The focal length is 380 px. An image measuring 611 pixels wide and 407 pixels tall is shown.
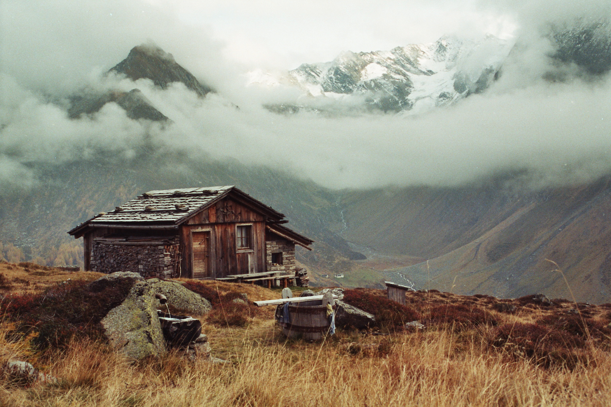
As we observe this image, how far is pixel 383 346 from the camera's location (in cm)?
720

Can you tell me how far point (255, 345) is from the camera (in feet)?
25.5

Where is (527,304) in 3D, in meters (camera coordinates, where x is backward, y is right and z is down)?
(-27.34, 16.12, 7.33)

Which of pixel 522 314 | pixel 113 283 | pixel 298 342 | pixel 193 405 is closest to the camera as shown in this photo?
pixel 193 405

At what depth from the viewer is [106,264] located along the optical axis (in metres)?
20.5

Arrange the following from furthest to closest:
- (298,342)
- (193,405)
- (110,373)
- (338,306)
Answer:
(338,306)
(298,342)
(110,373)
(193,405)

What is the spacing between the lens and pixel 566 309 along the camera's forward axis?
24.2m

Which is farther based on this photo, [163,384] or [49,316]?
[49,316]

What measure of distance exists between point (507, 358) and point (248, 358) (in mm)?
4068

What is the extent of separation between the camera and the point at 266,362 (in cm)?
450

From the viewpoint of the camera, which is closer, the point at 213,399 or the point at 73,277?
the point at 213,399

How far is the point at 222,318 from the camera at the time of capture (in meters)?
10.0

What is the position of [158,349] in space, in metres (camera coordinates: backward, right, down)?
(-5.65, -2.21, 2.20)

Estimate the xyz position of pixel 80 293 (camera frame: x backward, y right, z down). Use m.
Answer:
(-6.33, -3.79, 1.52)

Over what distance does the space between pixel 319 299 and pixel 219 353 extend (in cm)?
267

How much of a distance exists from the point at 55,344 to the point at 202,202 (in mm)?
15412

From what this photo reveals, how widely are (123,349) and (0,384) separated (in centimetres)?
164

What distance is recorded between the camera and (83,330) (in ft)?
17.9

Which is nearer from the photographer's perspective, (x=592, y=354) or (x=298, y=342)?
(x=592, y=354)

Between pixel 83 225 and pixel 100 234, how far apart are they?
1.08m

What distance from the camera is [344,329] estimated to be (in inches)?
370

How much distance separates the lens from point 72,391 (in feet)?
12.9

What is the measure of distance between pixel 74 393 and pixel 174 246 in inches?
626
